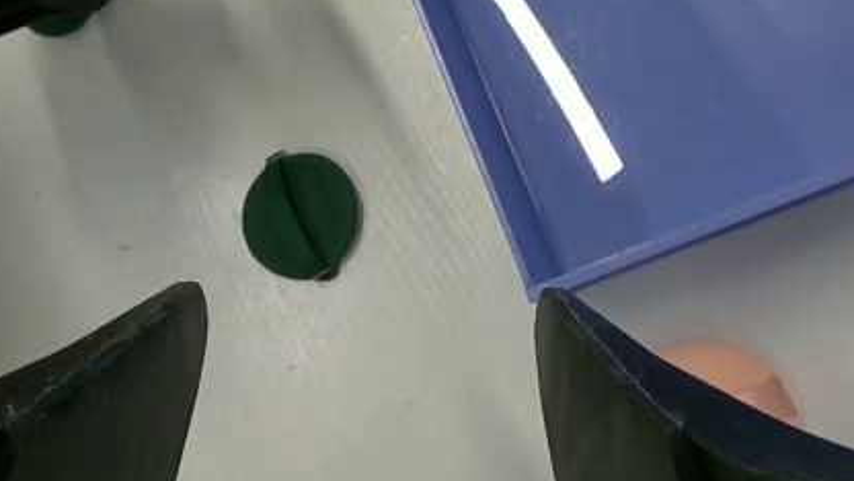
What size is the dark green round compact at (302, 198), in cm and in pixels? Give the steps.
True size ≈ 5.3 cm
Edges: (298, 279), (305, 154)
Size in pixels = √((305 - 298)² + (279 - 154)²) = 125 px
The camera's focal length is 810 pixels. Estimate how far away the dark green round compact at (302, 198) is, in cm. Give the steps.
Distance = focal length × true size / size in pixels = 810 × 5.3 / 125 = 34.3 cm
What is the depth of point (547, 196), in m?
0.31
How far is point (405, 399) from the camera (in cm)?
32.0
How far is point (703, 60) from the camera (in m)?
0.29
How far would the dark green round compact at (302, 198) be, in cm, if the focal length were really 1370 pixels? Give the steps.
Distance = focal length × true size / size in pixels = 1370 × 5.3 / 125 = 58.1 cm
